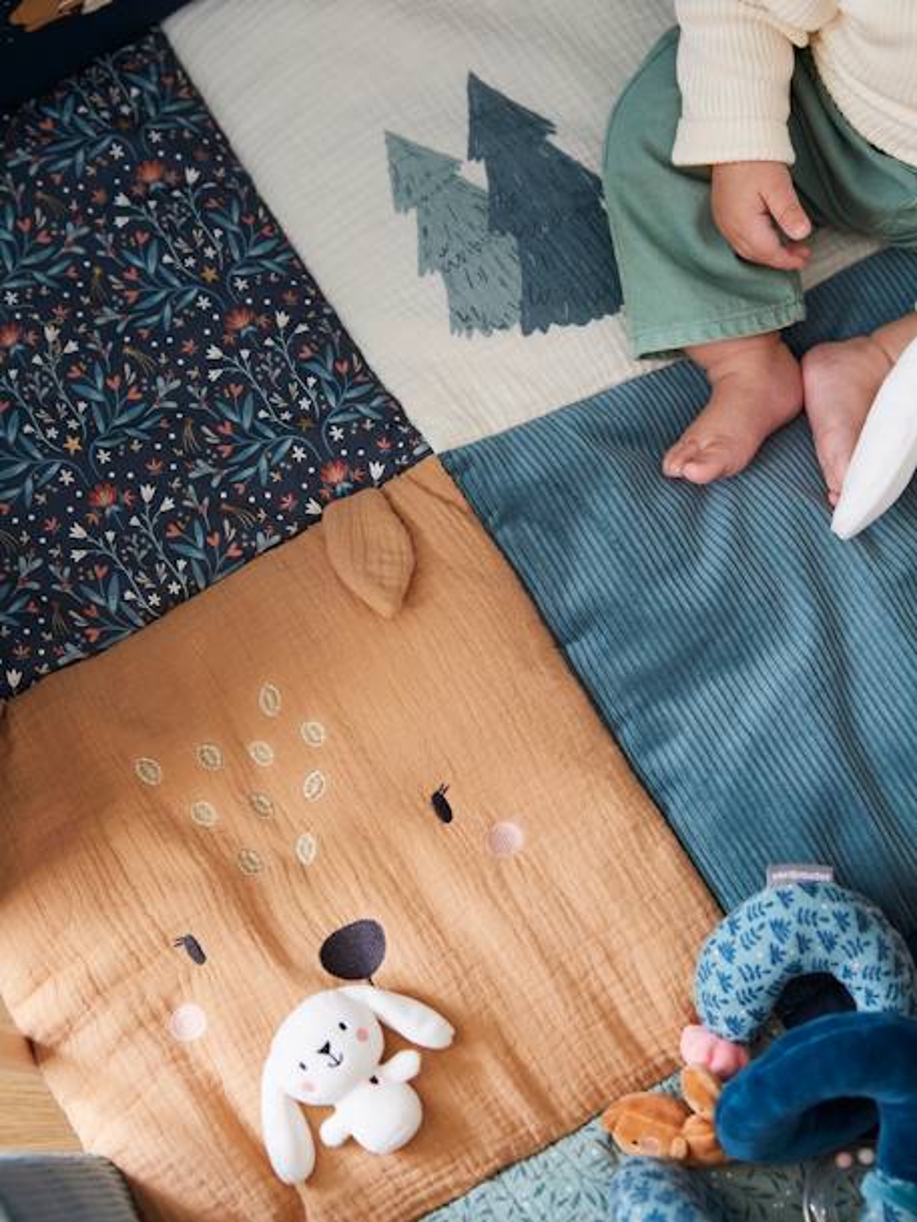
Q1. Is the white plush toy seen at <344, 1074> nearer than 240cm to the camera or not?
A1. Yes.

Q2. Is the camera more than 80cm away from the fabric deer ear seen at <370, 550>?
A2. Yes.

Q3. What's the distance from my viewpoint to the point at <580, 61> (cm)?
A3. 165.7cm.

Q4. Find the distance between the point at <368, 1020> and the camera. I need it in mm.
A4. 1377mm.

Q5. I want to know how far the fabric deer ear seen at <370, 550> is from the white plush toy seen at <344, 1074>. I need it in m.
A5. 0.361m.

